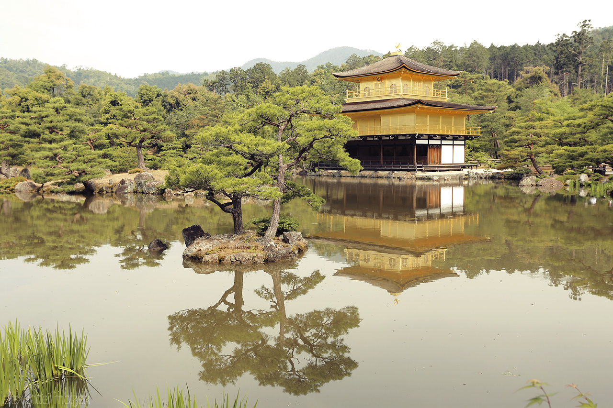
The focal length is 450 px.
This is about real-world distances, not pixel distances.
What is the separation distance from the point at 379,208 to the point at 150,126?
73.7ft

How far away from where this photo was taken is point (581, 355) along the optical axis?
6.76 meters

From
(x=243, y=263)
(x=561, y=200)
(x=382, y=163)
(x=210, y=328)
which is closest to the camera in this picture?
(x=210, y=328)

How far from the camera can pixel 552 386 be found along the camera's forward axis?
585 cm

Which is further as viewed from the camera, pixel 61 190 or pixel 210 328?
pixel 61 190

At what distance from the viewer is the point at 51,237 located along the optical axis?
663 inches

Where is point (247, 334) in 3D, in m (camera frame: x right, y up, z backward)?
(-1.02, -2.26, -7.84)

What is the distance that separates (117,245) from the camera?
15469 millimetres

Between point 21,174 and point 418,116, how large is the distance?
35229 millimetres

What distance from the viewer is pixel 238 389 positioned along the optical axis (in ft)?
19.7

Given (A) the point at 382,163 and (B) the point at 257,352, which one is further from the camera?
(A) the point at 382,163

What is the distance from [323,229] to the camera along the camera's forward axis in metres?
17.3

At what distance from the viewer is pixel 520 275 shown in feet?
36.1

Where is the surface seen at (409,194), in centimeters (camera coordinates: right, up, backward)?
(632, 56, -2773)

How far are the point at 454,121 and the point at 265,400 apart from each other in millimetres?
42099

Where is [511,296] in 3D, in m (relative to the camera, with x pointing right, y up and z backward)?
(4.27, -1.93, -9.45)

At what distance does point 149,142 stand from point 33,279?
95.9ft

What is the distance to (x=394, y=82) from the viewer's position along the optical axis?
44156 millimetres

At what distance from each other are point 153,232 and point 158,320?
988 cm

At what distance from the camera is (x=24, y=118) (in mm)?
34875

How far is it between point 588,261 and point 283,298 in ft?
27.9

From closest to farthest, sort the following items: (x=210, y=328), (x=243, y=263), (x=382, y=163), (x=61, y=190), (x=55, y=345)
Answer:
1. (x=55, y=345)
2. (x=210, y=328)
3. (x=243, y=263)
4. (x=61, y=190)
5. (x=382, y=163)

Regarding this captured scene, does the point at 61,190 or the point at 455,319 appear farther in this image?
the point at 61,190
